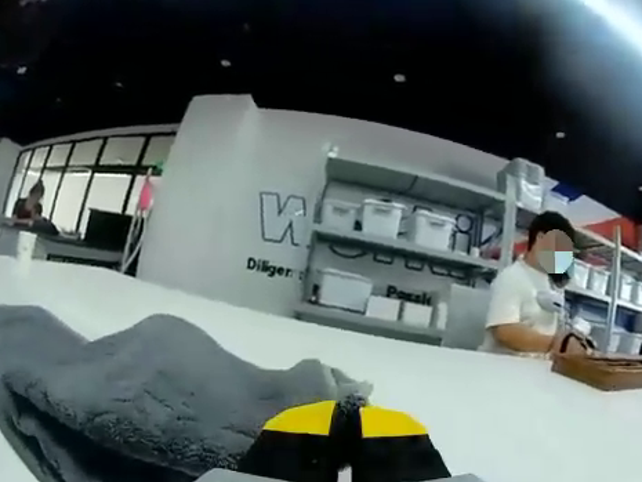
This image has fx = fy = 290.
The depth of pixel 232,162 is 2760 millimeters.
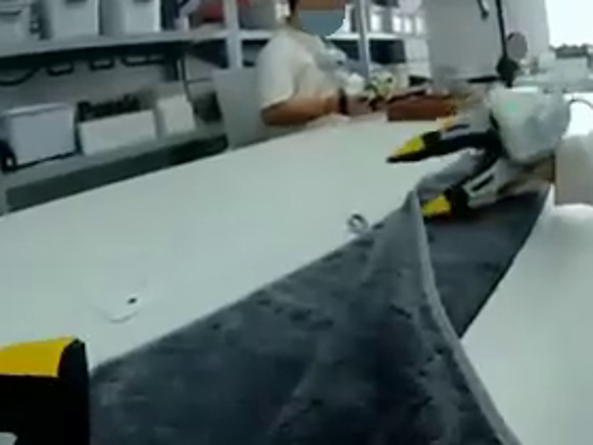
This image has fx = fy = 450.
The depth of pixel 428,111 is 1365 millimeters.
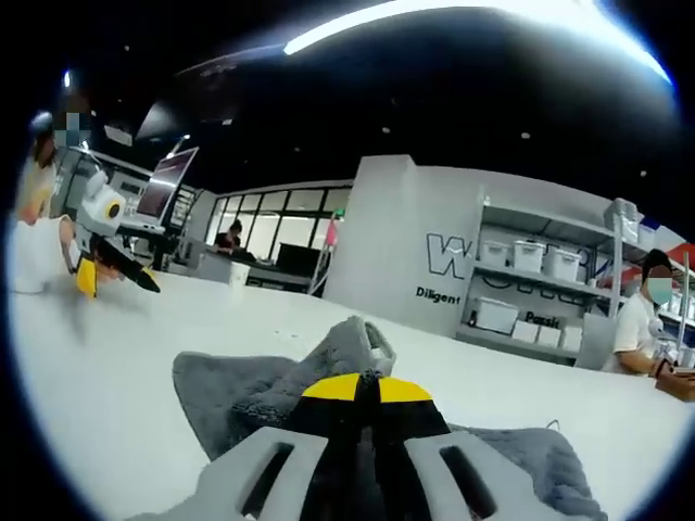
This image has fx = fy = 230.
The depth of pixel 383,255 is 2794 millimeters.
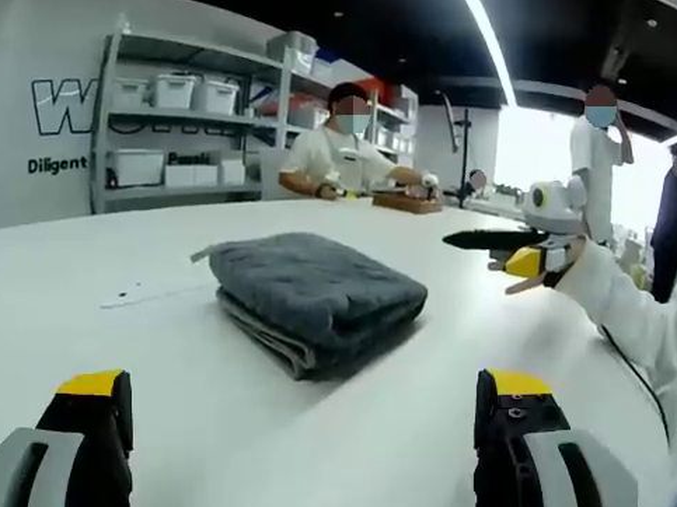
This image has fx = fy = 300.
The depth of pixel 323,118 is 2929 millimeters.
